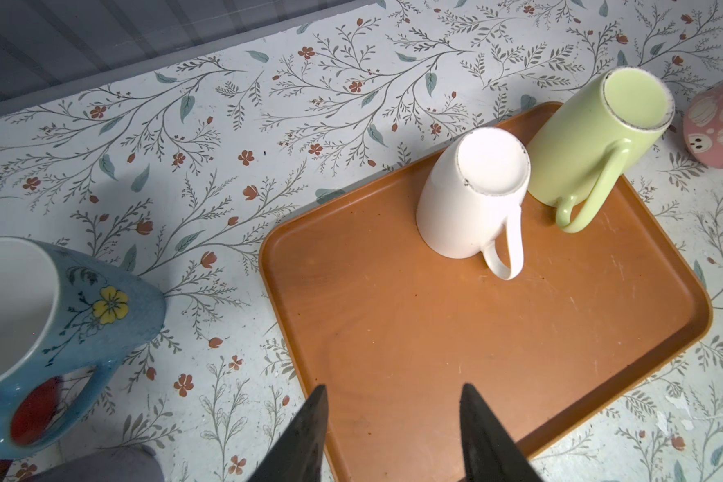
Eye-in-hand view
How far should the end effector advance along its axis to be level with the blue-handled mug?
72 millimetres.
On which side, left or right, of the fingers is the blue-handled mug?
Left.
